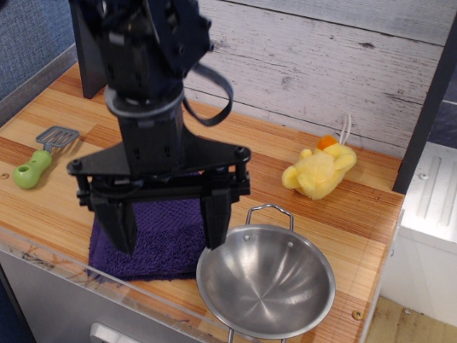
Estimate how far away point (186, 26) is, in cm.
23.3
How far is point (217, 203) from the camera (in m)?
0.290
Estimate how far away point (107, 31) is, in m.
0.233
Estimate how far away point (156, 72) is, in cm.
23.7
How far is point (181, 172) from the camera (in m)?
0.280
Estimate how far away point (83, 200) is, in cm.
30.3
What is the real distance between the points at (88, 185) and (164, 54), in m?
0.104
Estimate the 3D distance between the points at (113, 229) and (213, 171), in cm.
6.9
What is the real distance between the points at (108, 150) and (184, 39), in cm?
8.9
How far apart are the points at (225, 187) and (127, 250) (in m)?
0.078
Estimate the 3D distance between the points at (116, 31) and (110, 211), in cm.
10.6
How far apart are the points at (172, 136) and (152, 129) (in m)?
0.011
